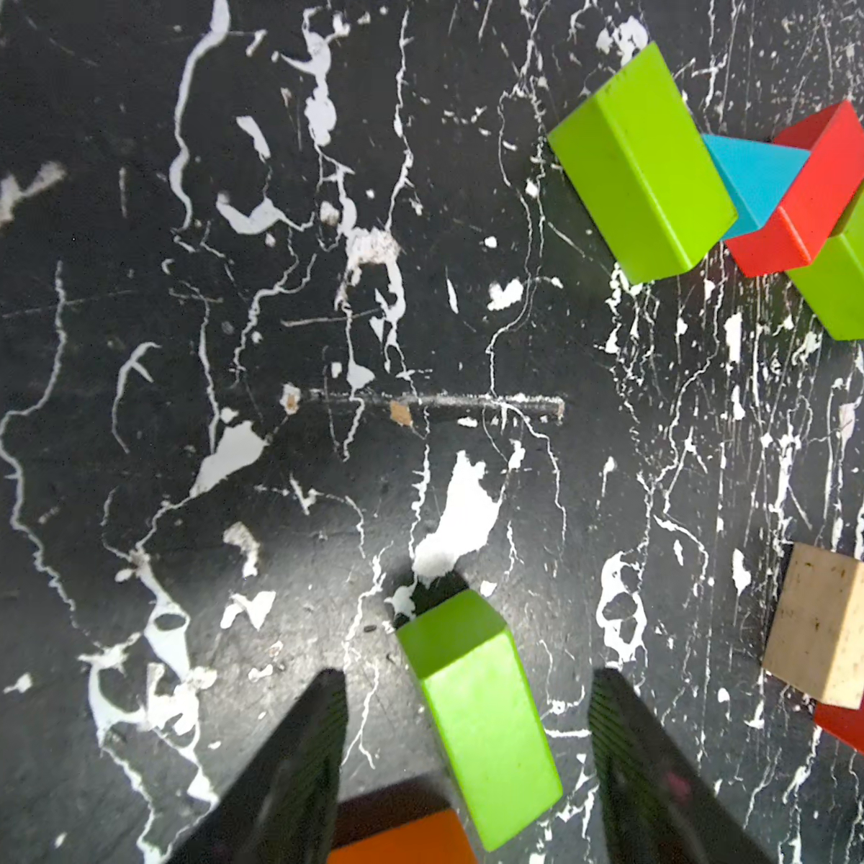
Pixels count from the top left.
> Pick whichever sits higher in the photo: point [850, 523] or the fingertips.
point [850, 523]
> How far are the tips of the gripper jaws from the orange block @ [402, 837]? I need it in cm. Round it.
10 centimeters
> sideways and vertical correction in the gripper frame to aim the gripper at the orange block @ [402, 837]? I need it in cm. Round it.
left 2 centimeters and down 9 centimeters
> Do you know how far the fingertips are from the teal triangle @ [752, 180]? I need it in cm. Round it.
18 centimeters
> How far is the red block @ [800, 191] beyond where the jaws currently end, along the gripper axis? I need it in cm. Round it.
13 centimeters
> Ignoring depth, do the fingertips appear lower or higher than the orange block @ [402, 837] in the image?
higher
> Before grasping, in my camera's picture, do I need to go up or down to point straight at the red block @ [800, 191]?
up
